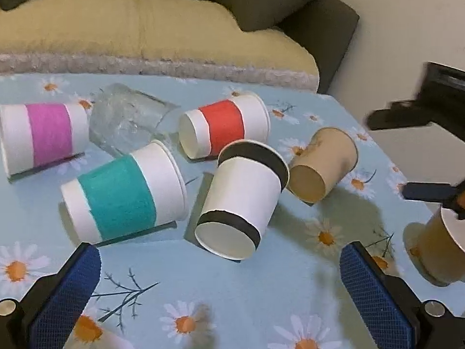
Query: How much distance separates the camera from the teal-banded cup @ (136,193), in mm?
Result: 216 millimetres, roughly.
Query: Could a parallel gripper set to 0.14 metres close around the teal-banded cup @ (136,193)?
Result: yes
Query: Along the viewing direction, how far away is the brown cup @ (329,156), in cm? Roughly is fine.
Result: The depth is 33 centimetres.
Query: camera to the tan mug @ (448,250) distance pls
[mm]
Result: Its depth is about 263 millimetres.
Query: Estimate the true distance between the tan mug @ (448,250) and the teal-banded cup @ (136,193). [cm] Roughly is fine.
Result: About 34 centimetres apart.
